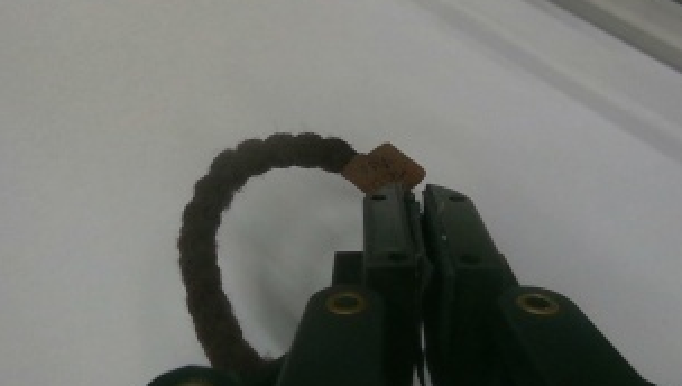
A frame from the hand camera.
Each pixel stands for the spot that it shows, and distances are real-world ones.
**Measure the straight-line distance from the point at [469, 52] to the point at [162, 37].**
About 125 mm.

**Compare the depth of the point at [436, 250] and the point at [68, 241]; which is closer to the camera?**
The closer one is the point at [436, 250].

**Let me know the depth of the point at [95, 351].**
Depth: 144 mm.

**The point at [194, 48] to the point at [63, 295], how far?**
That's roughly 104 mm.

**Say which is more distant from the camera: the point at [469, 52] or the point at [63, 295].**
The point at [469, 52] is farther.

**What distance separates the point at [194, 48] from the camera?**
It's about 200 mm away.

